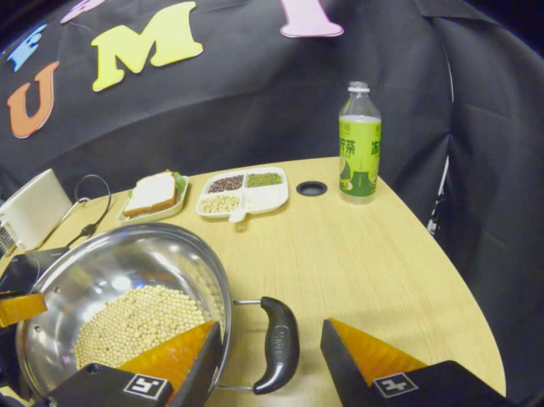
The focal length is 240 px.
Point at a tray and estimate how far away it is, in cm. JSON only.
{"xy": [263, 198], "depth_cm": 37.6}
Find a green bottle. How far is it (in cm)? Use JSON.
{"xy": [361, 120], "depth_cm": 26.0}
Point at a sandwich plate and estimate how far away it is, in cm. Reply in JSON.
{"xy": [176, 208], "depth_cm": 40.7}
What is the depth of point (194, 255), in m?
0.222
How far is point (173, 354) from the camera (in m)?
0.099
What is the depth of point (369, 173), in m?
0.311
